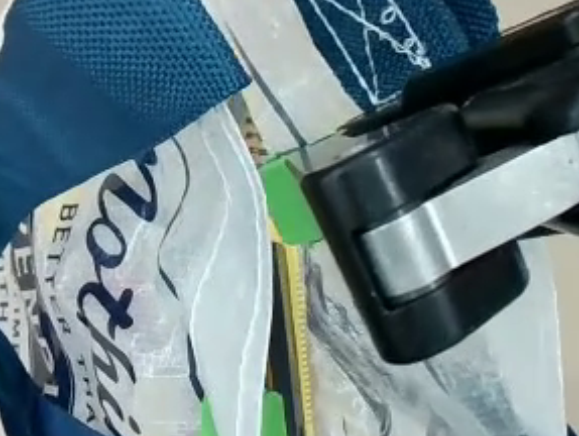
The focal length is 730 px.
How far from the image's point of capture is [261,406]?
126 millimetres

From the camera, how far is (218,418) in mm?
126

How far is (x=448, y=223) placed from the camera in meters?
0.071

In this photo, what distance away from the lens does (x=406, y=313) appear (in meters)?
0.073

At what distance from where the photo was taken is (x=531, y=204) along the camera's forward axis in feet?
0.235
